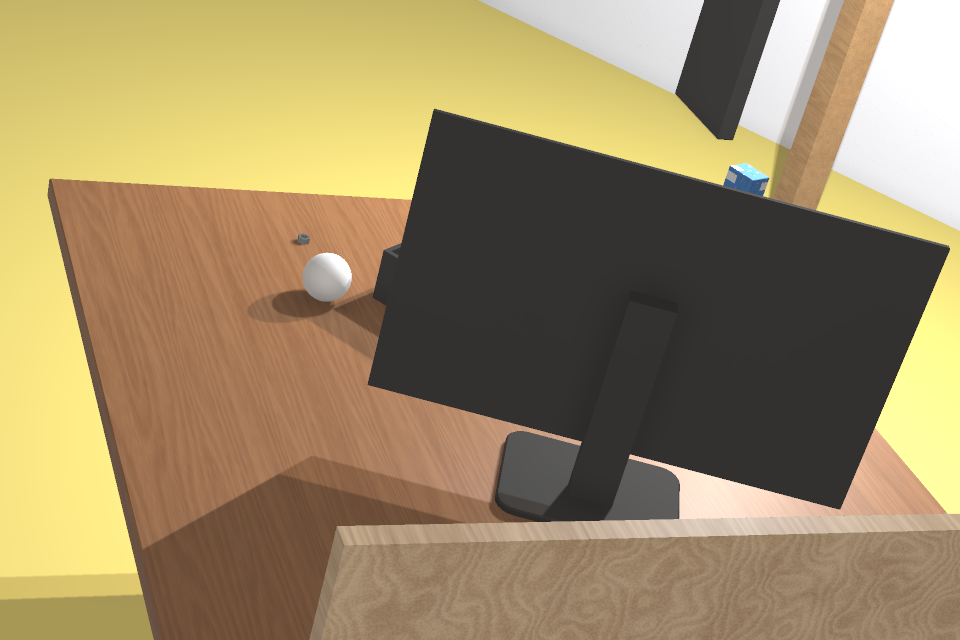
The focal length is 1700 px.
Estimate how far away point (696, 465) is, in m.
1.990
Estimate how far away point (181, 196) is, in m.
2.434
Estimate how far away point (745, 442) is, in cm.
196.8
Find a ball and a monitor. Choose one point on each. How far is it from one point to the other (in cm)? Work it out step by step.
Ball: pixel (327, 277), depth ≈ 223.2 cm
Monitor: pixel (643, 324), depth ≈ 188.0 cm
Difference across the image ≈ 38.6 cm
Depth difference = 223.2 - 188.0 = 35.2 cm
Distance = √(difference across the image² + depth difference²) = √(38.6² + 35.2²) = 52.2 cm
